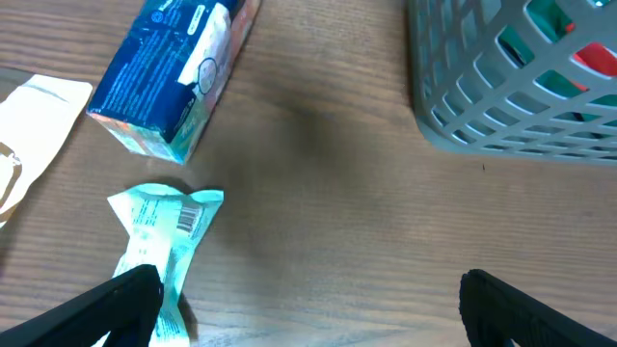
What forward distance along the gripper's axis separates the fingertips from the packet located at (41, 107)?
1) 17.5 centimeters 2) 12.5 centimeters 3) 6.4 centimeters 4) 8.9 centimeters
1
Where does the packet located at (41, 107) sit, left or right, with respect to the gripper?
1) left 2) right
1
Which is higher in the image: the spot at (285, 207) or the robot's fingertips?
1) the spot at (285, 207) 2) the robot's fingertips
1
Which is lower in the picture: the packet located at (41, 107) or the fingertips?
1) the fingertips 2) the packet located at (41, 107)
1
